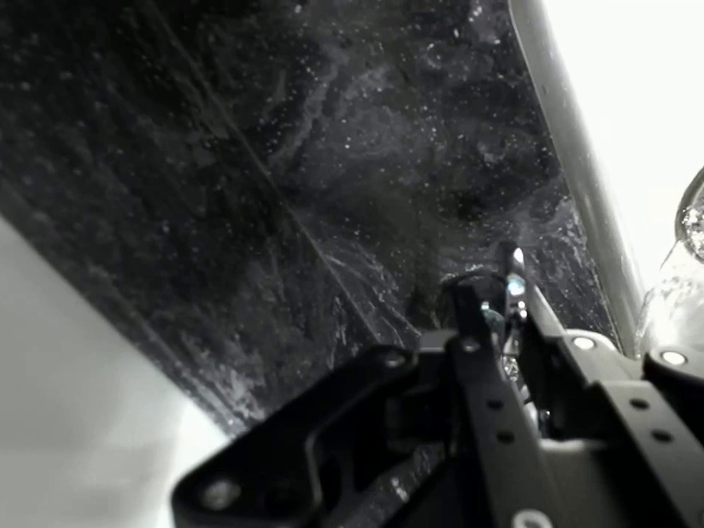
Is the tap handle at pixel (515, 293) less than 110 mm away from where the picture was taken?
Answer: No
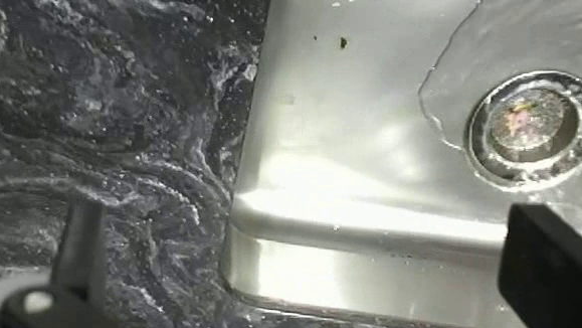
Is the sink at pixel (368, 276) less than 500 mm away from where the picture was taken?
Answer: No
